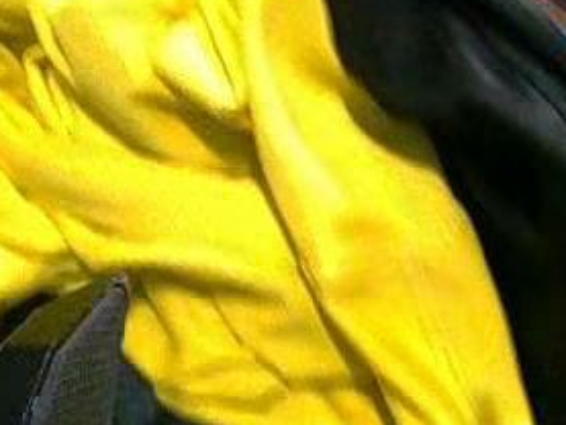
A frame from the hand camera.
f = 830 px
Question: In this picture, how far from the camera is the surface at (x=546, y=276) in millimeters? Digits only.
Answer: 194

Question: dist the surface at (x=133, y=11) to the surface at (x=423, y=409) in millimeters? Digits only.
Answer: 112

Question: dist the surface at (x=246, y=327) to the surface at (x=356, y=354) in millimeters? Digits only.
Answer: 27

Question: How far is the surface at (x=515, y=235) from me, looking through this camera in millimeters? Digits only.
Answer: 192

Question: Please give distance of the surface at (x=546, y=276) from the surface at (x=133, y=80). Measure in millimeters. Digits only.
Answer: 107

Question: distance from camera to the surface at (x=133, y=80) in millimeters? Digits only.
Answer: 190

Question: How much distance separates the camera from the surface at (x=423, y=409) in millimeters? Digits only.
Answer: 183

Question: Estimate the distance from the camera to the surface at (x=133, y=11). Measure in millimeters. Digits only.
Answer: 191

